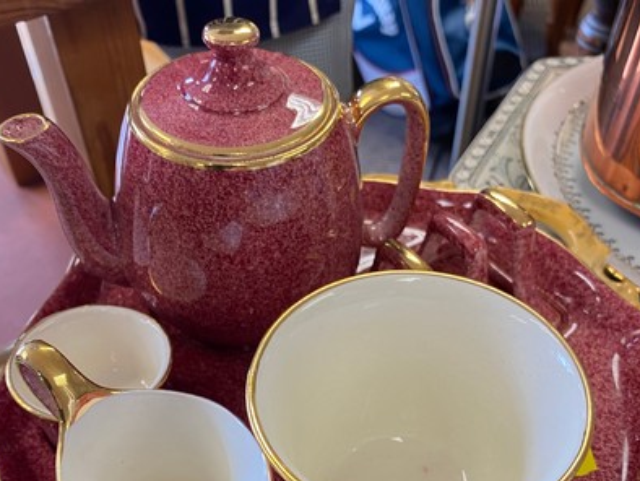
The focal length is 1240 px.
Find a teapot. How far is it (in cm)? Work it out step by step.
Pixel: (228, 184)
Edges: (59, 216), (426, 148)
Apparent size = √((426 - 59)² + (216 - 148)²) = 373 px
True size ≈ 13.3 cm
Distance from the camera = focal length × true size / apparent size = 1240 × 13.3 / 373 = 44.2 cm
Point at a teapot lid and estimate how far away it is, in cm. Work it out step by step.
Pixel: (233, 103)
Edges: (129, 108), (338, 98)
Apparent size = √((338 - 129)² + (108 - 98)²) = 209 px
True size ≈ 7.3 cm
Distance from the camera = focal length × true size / apparent size = 1240 × 7.3 / 209 = 43.3 cm
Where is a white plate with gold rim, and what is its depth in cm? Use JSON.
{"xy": [574, 181], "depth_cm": 63.7}
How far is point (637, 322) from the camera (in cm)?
50.7
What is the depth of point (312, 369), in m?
0.457
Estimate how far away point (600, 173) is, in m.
0.607
